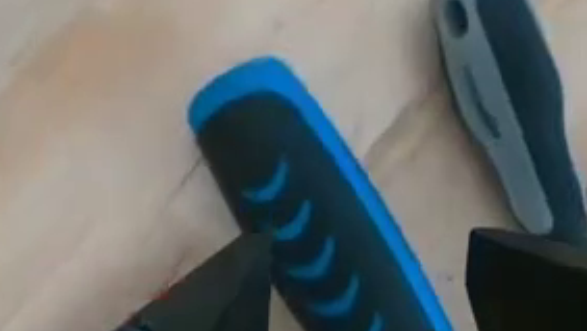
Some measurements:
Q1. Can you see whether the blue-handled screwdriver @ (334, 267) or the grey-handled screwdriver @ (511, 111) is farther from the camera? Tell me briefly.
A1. The grey-handled screwdriver is deeper.

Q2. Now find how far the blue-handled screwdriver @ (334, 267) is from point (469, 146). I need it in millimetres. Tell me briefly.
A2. 66 mm or so.

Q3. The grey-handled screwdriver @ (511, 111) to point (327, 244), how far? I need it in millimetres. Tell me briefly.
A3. About 64 mm apart.

